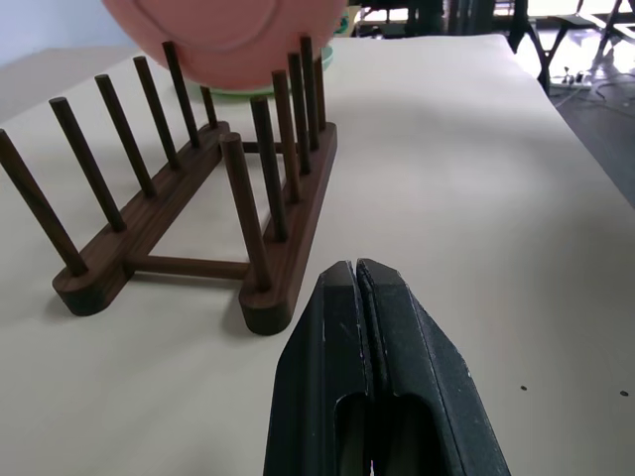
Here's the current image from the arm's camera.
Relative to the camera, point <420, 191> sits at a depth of 10.9 inches.
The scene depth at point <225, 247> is 9.7 inches.
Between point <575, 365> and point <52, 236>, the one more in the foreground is point <575, 365>.
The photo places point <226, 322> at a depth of 7.8 inches.
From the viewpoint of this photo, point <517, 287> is 7.9 inches away.
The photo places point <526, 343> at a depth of 6.9 inches.
